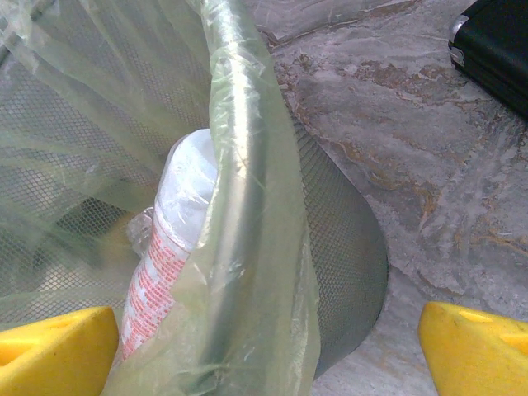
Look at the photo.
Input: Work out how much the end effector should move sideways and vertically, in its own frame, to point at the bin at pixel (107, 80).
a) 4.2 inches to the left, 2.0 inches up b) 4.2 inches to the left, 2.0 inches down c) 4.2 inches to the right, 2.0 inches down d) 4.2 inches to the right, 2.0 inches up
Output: a
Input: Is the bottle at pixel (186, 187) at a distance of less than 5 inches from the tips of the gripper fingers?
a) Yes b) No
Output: a
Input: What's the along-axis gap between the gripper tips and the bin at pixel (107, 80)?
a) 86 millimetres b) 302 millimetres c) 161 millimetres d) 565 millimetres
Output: c
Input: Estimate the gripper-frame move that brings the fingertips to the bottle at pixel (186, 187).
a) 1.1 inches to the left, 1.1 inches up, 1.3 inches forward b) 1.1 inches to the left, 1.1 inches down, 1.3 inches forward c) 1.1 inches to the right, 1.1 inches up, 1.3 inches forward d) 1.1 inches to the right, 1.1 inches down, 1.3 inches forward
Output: a
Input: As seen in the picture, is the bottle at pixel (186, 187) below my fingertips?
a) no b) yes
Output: a
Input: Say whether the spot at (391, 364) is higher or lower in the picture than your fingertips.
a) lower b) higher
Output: a
